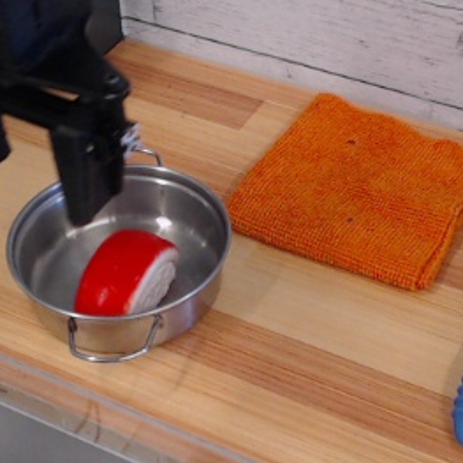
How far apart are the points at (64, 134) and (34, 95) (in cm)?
2.8
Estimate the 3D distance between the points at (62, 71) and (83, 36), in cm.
2.1
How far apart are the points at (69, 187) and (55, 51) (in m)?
0.049
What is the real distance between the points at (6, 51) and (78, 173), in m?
0.048
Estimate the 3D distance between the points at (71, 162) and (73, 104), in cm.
2.1
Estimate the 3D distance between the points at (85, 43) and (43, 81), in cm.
2.5
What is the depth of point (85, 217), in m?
0.402
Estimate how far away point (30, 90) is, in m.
0.391
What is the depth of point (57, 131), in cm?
37.2
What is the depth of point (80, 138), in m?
0.369
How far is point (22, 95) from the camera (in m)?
0.389
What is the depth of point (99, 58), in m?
0.372
